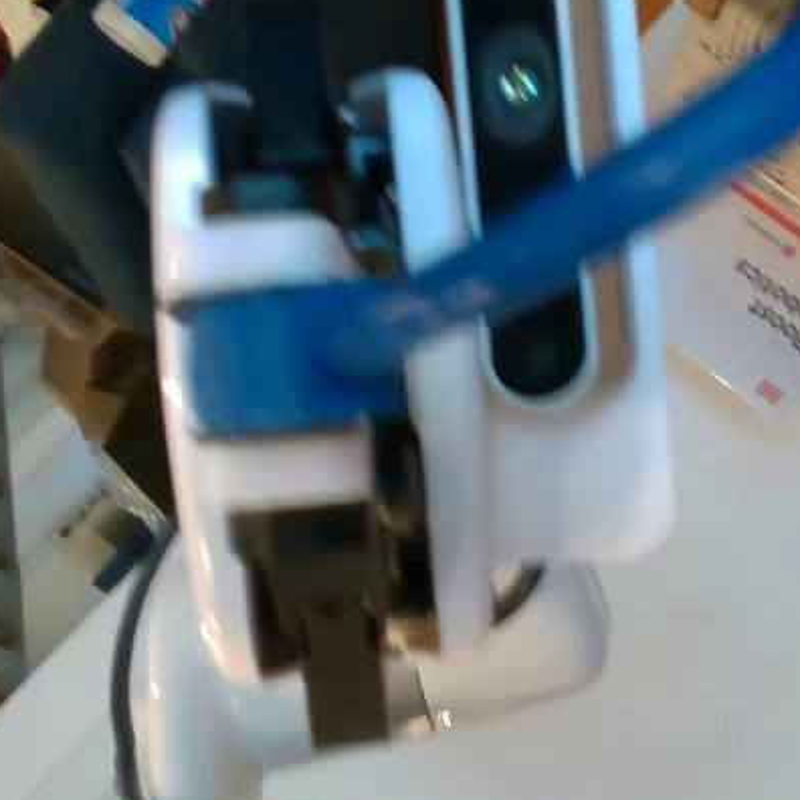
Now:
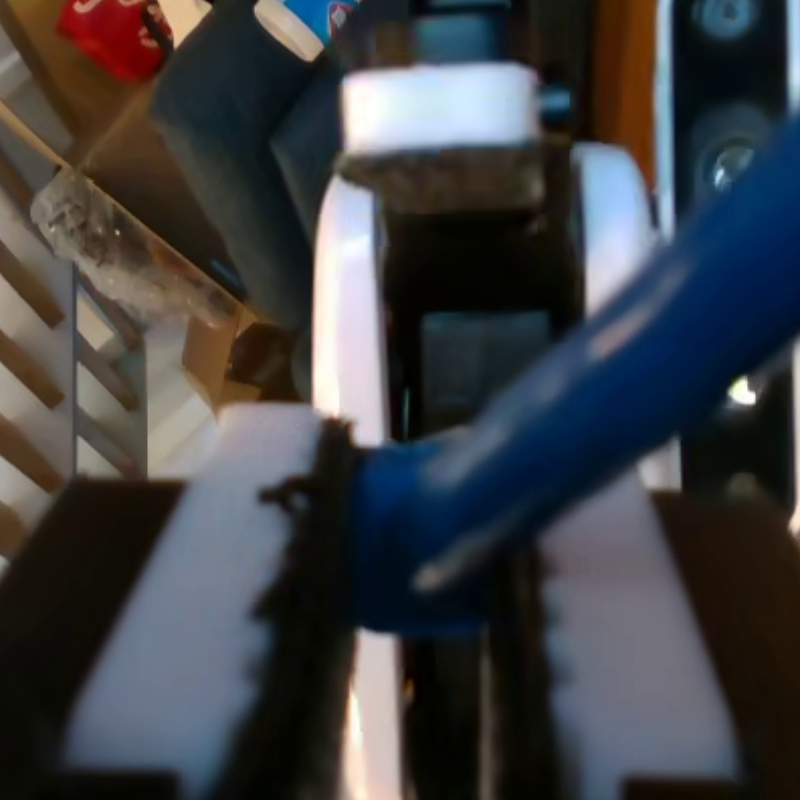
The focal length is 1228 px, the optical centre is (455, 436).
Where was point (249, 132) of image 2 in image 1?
[95, 137]
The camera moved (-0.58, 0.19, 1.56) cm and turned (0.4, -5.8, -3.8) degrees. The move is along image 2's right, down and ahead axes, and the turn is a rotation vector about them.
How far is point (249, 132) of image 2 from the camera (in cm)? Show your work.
Match in image 1: (95, 137)
Lens distortion: small
With the camera's turn undone = (95, 137) rotated by (-0.4, 5.8, 3.8) degrees = (247, 134)
Shift in x = 247 - 249 = -2 px, too small to triangulate
Depth ≈ 193.6 cm
